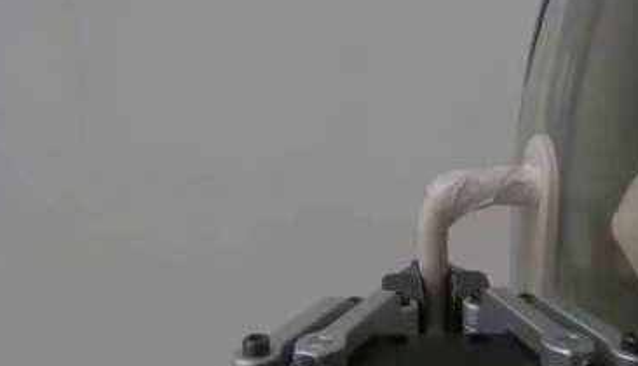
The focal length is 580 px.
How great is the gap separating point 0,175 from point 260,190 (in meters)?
0.221

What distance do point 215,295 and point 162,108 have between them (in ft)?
0.553

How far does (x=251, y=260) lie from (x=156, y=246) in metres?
0.084

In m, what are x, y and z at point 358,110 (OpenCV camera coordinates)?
(0.035, -0.064, 0.505)

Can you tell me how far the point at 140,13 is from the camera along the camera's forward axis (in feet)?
1.674

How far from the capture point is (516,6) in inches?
19.18

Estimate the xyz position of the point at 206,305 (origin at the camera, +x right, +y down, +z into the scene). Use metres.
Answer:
(-0.096, 0.106, 0.528)

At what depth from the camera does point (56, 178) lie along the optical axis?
1.733ft

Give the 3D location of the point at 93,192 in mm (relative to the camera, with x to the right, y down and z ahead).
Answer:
(-192, 7, 527)

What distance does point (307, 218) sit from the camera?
0.516 metres

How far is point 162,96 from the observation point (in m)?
0.515

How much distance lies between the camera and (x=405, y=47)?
0.497 meters

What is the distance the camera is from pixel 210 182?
0.519 meters

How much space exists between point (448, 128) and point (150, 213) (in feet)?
0.890

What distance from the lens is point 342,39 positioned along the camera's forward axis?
1.642ft

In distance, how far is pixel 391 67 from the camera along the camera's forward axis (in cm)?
50.0

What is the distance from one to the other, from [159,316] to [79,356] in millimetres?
77

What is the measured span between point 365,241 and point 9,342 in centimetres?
31.9
